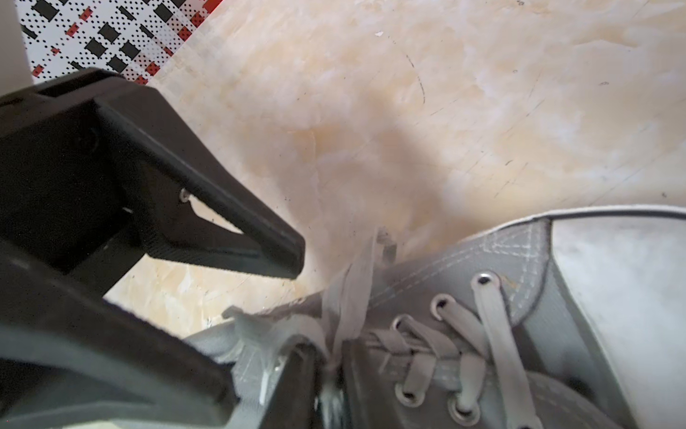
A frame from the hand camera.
Of the point at [172, 353] and the point at [626, 332], the one sitting further away is the point at [626, 332].
Between the point at [96, 222] and the point at [19, 267], the one more in the foreground is the point at [19, 267].
The distance between the lens and the point at [295, 23] is 13 inches.
A straight line from the point at [295, 23] to the point at [102, 250] would be 11 inches long.
